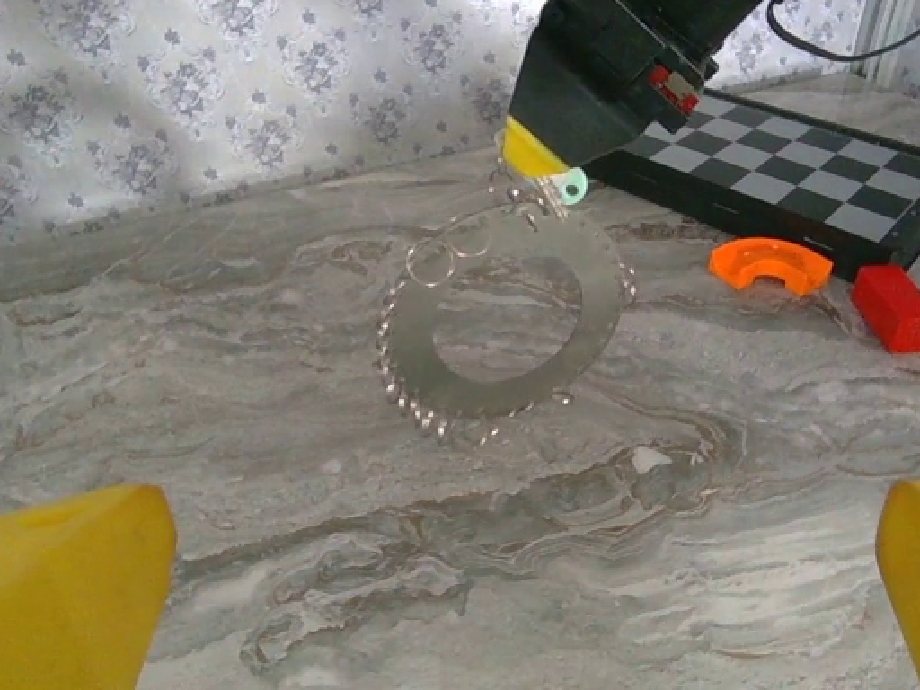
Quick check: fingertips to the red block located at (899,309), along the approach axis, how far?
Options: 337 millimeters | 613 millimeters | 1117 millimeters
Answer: 337 millimeters
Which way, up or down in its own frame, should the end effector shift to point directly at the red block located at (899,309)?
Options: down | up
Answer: down
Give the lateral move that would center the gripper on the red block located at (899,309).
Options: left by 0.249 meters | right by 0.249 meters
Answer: right by 0.249 meters
